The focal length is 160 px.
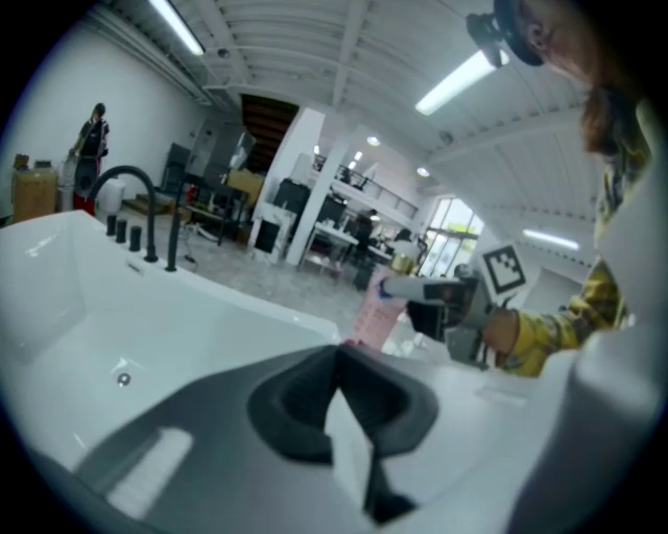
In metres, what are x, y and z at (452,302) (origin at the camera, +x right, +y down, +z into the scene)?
(0.141, 0.042, 0.163)

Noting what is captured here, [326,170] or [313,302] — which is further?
[326,170]

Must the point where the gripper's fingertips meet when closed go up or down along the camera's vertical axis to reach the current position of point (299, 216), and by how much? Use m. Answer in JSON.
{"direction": "up", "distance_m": 0.993}

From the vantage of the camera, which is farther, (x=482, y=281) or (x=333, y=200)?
(x=333, y=200)

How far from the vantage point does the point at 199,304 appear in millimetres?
351

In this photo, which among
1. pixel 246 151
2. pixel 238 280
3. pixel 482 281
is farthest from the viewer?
pixel 246 151

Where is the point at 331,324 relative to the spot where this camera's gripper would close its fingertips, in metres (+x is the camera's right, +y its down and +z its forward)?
(-0.023, 0.143, 0.415)

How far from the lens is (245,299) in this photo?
451 mm

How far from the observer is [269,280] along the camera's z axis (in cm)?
179.1

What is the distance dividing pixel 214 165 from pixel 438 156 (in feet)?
12.781

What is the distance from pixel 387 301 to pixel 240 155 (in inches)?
137.63

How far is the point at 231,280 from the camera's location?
1431mm

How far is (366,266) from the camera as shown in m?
3.031

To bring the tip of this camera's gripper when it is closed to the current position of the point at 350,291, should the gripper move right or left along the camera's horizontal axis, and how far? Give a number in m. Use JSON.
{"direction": "right", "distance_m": 0.226}

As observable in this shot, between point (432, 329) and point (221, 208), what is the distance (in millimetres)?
3120

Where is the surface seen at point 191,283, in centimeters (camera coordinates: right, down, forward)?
(-44.2, 4.6, 38.2)

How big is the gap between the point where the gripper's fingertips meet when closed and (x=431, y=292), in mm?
128

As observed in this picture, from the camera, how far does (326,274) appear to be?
2.804m

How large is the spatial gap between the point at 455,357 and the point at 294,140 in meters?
3.461

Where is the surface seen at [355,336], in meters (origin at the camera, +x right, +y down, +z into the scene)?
(0.029, 0.102, 0.222)

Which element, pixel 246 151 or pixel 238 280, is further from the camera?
pixel 246 151

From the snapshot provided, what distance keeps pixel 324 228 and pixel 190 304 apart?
217.1 cm

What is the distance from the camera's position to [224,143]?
2.024m

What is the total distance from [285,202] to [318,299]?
1.547 meters

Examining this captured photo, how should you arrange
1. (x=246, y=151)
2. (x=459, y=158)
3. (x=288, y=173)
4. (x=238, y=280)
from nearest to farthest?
(x=238, y=280), (x=459, y=158), (x=246, y=151), (x=288, y=173)

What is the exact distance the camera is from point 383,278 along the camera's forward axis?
0.695 ft

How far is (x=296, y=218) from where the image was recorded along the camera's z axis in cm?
274.0
